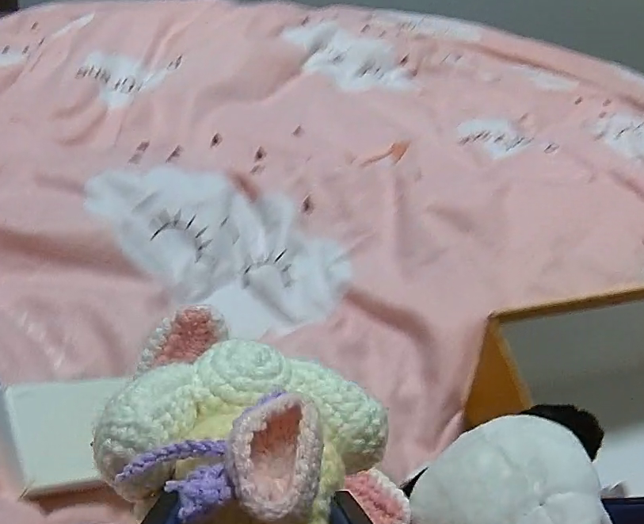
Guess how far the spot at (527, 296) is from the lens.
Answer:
495 mm, roughly.
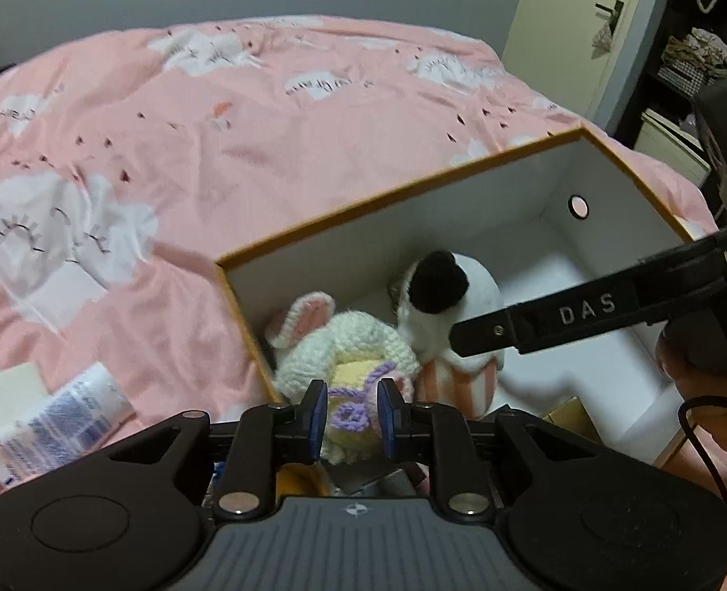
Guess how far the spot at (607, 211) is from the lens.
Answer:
290 mm, roughly.
